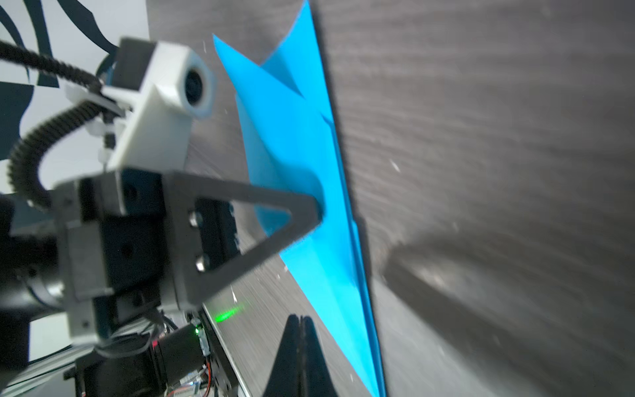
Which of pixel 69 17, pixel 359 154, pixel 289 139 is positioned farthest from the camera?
pixel 69 17

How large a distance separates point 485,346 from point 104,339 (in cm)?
14.7

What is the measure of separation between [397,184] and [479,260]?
0.037 m

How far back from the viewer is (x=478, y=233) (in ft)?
0.239

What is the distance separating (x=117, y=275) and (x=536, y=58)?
155 millimetres

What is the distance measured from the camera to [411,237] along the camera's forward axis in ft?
0.295

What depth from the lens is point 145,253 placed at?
0.337 ft

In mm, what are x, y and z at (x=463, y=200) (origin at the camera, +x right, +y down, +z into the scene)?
(53, 0, 75)

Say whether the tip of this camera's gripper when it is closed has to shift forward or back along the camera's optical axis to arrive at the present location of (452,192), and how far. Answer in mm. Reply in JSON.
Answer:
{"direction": "back", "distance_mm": 18}

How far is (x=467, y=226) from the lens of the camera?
0.075 meters

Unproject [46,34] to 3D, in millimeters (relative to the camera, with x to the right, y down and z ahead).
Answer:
(-395, -238, 338)

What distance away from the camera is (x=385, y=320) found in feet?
0.346

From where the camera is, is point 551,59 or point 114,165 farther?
point 114,165

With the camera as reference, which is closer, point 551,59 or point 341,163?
point 551,59

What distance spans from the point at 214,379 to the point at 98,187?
354 millimetres

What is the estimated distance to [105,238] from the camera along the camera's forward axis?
89 millimetres

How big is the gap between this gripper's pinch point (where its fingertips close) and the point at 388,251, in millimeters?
48

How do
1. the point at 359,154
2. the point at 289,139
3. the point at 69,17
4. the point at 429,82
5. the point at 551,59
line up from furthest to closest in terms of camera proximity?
the point at 69,17
the point at 289,139
the point at 359,154
the point at 429,82
the point at 551,59

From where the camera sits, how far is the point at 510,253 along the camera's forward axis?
0.068m

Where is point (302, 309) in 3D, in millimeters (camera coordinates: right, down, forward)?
(-2, 71, 156)

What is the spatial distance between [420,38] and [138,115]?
0.450 ft

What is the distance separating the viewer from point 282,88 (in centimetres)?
12.5

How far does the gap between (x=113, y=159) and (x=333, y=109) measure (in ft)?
0.380

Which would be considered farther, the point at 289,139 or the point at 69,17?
the point at 69,17

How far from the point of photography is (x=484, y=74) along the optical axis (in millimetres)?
66

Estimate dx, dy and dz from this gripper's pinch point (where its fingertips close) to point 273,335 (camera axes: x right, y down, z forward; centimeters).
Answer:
(-2.8, 6.2, 10.3)

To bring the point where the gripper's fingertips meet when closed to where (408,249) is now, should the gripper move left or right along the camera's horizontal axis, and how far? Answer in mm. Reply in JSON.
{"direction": "right", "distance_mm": 44}
